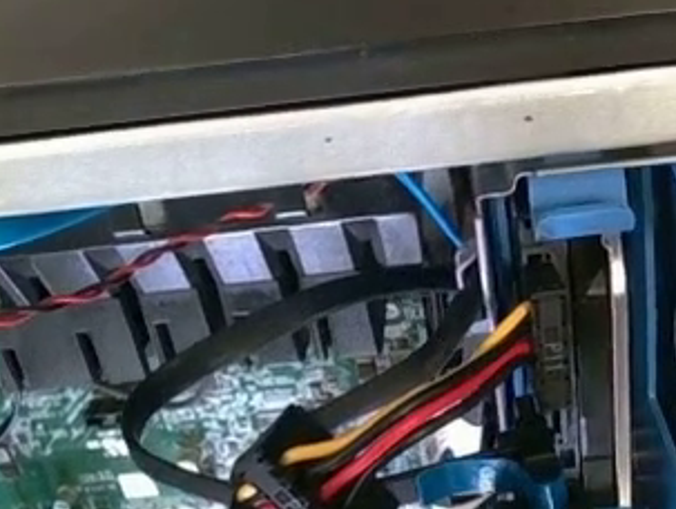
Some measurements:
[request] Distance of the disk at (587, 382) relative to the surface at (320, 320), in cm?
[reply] Straight line: 8.4 centimetres.
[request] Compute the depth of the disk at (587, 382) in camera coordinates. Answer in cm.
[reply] It's about 16.4 centimetres away.
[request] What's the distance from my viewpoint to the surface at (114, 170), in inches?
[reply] Roughly 5.2 inches from the viewpoint.
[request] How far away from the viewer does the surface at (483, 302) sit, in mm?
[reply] The camera is 173 millimetres from the surface at (483, 302).
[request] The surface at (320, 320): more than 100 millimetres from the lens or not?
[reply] Yes.
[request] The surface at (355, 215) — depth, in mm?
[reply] Its depth is about 207 millimetres.
